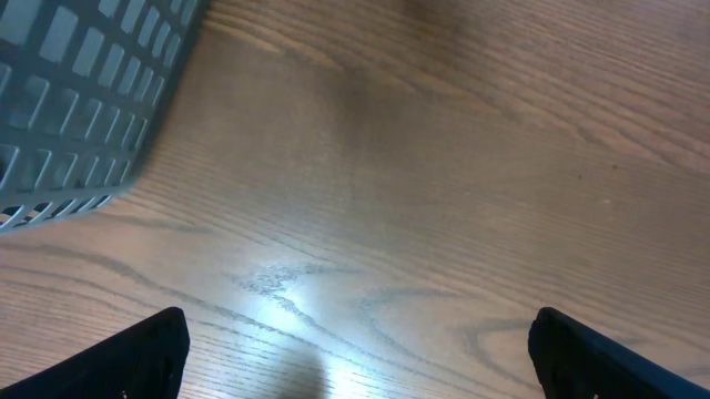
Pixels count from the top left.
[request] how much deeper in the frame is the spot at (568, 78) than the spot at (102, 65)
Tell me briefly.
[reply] Roughly 15.2 centimetres.
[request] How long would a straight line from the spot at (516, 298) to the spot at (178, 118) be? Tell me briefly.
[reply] roughly 37.7 centimetres
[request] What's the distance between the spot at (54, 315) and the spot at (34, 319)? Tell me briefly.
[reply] Estimated: 1.8 centimetres.
